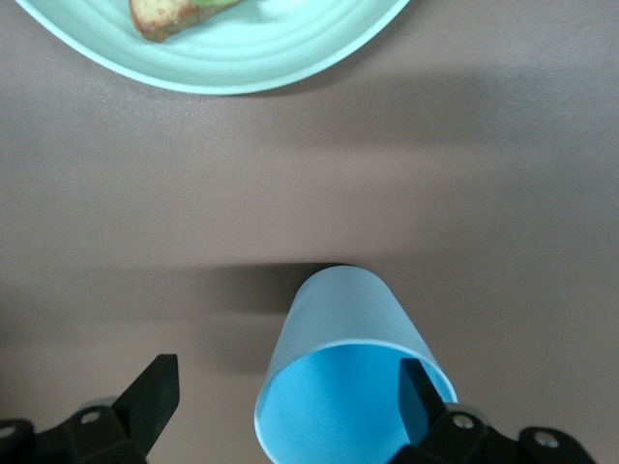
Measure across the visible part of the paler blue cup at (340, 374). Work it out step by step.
True size ~ 7.3 cm
Edge pixels: (256, 432), (413, 325)
Apparent size = sqrt((413 - 256)**2 + (432 - 325)**2) = 190 px
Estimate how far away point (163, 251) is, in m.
0.207
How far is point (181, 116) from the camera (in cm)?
18.1
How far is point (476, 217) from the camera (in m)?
0.197
